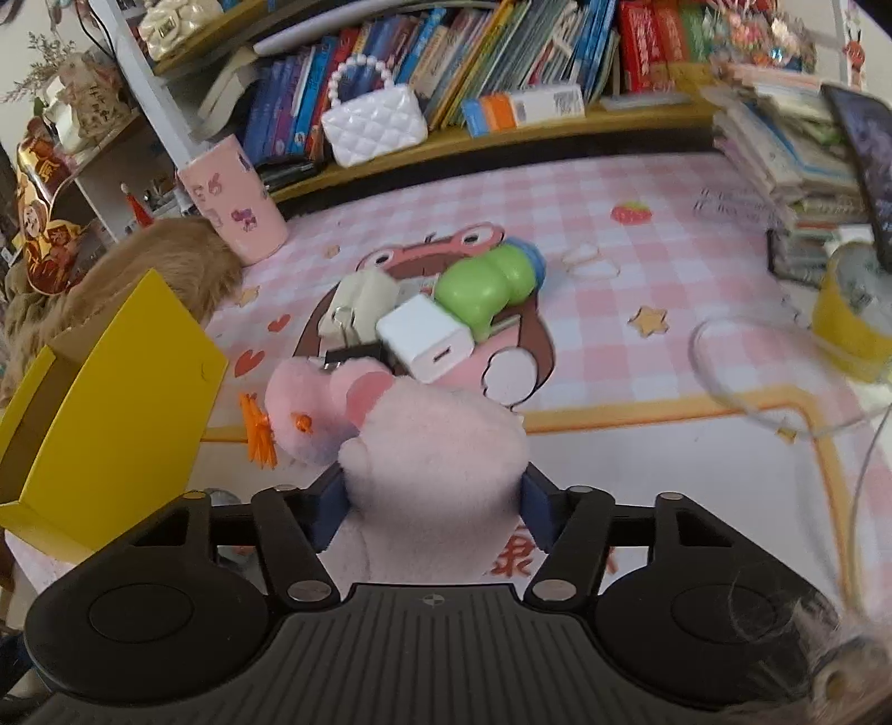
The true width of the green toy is 43 mm.
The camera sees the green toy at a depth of 255 mm.
